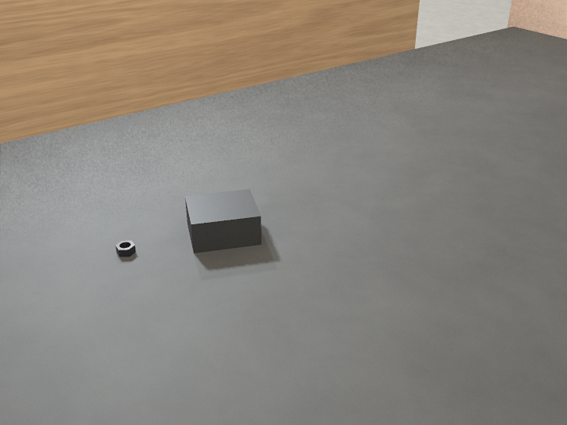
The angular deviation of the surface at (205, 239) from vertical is 0°.
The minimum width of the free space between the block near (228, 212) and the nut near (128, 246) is 1.7 inches.
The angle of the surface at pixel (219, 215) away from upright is 90°.
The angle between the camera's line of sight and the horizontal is 30°.
